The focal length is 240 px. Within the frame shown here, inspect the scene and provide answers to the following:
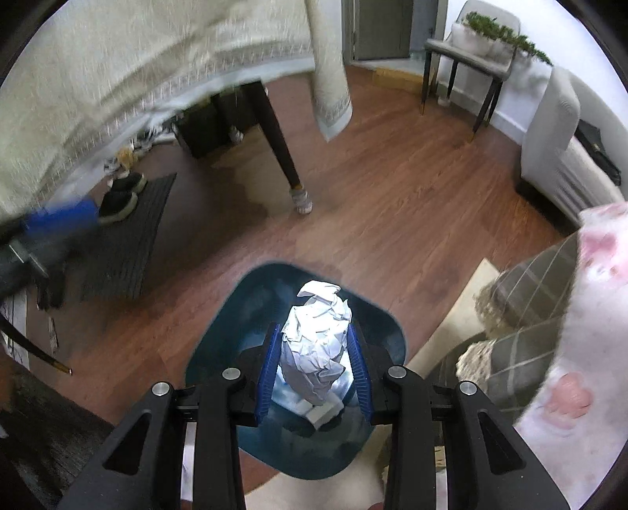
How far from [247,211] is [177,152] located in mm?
656

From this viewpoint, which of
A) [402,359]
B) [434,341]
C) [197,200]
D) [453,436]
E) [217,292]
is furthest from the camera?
[197,200]

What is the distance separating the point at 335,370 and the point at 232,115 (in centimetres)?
103.0

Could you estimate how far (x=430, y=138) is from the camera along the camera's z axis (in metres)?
0.886

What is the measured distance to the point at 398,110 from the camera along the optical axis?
1.015 meters

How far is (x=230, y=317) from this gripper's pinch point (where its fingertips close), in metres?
0.206

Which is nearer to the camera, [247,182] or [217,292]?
[217,292]

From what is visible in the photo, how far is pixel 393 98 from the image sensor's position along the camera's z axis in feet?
3.600

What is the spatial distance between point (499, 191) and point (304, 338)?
3.359 ft

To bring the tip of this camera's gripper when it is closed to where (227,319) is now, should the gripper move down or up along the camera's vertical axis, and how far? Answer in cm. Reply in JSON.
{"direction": "down", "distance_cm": 3.5}

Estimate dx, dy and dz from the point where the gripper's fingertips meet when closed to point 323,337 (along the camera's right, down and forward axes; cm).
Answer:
(0.3, -0.3, -2.0)

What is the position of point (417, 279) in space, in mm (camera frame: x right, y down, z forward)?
(266, 38, 583)

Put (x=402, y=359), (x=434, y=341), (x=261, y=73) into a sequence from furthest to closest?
(x=434, y=341) > (x=261, y=73) > (x=402, y=359)

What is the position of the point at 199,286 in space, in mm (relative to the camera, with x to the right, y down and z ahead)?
(-314, 60, 609)

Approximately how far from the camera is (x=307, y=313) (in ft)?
0.407

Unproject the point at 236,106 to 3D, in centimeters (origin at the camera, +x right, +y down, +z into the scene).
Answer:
(-32.0, -65.2, 79.6)

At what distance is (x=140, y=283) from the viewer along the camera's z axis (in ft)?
2.044

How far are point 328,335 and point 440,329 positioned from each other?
521 millimetres

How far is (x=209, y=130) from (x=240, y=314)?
2.805 ft

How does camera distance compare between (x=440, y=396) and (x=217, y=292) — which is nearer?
(x=440, y=396)

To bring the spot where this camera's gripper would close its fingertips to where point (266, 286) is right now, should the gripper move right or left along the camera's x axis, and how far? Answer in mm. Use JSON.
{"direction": "left", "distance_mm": 69}

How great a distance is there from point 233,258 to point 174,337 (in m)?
0.278

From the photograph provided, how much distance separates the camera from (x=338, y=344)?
109 millimetres

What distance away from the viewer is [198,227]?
709mm

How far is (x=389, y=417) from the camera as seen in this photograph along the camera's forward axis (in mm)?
63

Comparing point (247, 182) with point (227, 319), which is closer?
point (227, 319)

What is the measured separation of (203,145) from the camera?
85.7 centimetres
